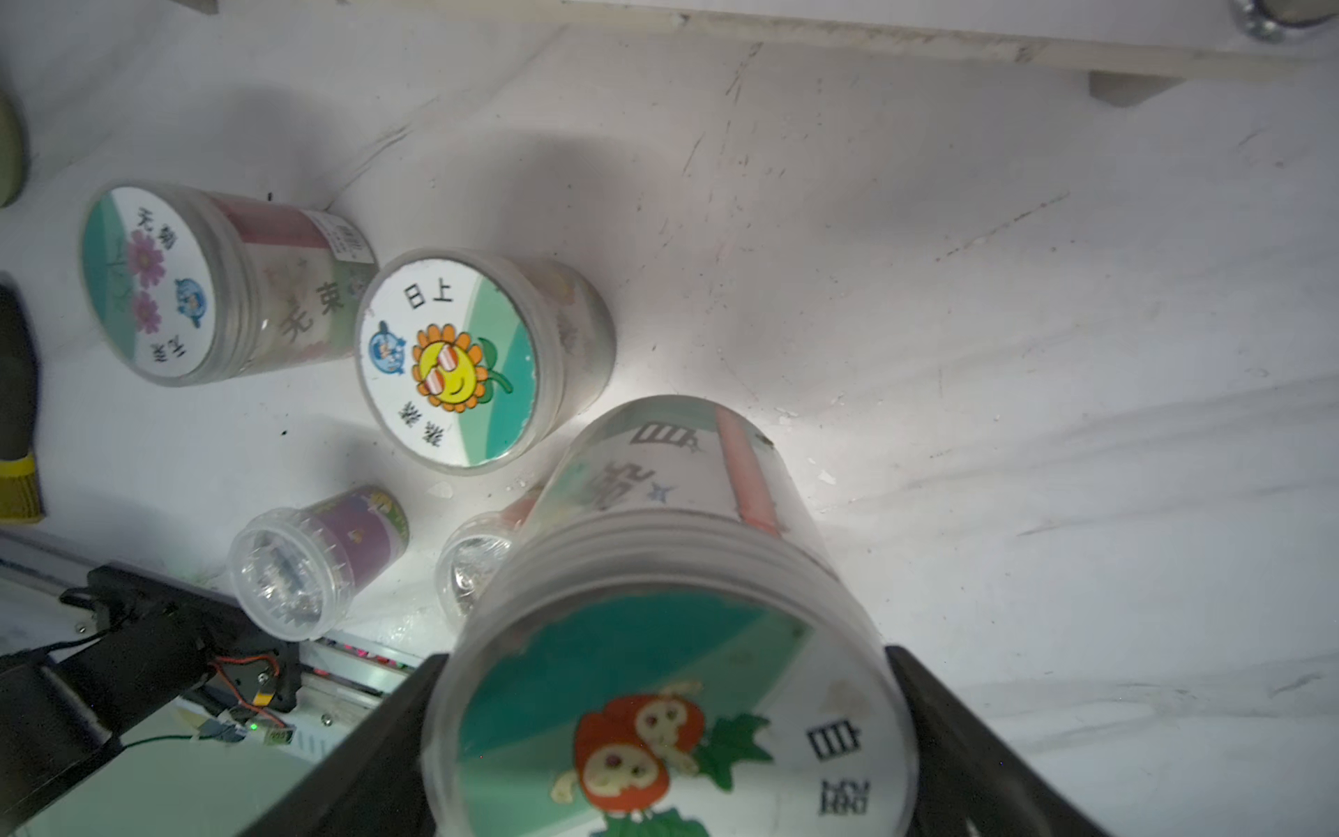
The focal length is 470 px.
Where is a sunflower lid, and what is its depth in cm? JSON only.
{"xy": [448, 373], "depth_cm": 18.0}
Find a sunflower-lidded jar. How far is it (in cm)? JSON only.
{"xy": [485, 335], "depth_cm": 17.4}
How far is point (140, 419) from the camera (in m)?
0.34
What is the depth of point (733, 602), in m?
0.07
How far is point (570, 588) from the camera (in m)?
0.07
